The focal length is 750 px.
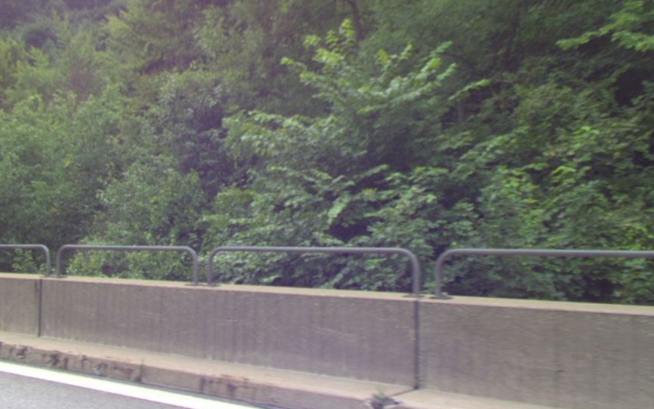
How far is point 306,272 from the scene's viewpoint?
12.8 m

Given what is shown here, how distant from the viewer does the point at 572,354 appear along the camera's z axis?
222 inches

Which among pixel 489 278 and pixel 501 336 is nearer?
pixel 501 336

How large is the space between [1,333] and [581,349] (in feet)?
23.0

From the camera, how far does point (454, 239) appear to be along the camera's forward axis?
12562mm

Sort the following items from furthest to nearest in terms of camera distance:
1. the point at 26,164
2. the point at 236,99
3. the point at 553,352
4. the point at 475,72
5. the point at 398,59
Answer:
the point at 26,164, the point at 236,99, the point at 475,72, the point at 398,59, the point at 553,352

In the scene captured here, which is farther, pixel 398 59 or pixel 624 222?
pixel 398 59

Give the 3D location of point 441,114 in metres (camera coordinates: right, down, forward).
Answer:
(2.01, -1.58, 14.19)

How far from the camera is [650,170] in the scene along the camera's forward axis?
13.4 metres

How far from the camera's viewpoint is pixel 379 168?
14.3 meters

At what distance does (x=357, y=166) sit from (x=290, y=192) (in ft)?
5.05

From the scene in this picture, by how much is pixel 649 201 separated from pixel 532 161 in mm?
2320

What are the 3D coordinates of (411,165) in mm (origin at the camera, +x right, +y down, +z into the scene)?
(1484, -688, 14146)

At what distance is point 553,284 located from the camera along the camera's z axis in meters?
10.2

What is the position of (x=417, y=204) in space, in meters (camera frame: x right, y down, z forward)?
(1.46, 0.00, 12.97)

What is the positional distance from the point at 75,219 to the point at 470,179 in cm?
2078

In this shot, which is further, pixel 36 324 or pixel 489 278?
pixel 489 278

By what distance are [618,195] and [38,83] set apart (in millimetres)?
44595

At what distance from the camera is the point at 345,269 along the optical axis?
473 inches

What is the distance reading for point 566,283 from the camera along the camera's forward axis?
10750 mm

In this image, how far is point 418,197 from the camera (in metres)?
13.1

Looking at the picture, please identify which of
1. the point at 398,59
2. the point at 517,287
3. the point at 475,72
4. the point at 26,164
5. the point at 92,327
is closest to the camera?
the point at 92,327

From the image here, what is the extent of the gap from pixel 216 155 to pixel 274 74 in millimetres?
2547
